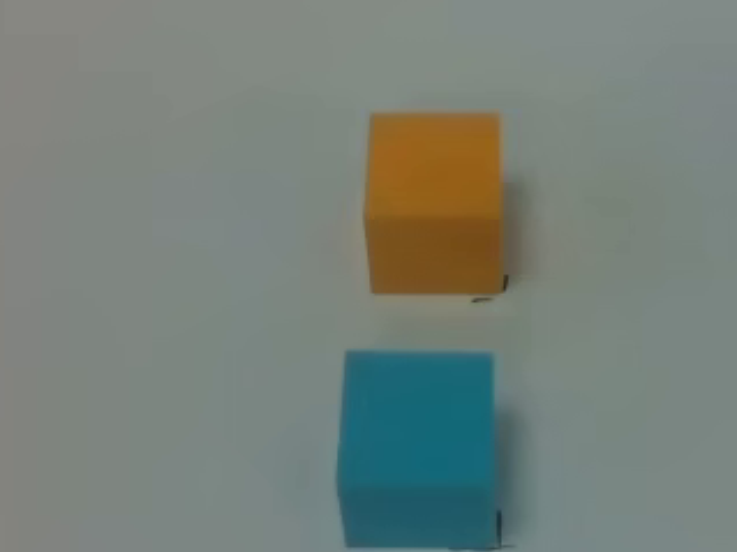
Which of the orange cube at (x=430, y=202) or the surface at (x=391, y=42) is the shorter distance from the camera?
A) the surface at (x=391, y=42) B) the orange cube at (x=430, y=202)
B

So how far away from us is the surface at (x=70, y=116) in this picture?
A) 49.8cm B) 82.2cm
A

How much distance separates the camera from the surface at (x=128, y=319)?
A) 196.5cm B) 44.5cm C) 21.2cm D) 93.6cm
B

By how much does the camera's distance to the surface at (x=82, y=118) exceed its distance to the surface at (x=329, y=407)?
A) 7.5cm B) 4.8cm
A

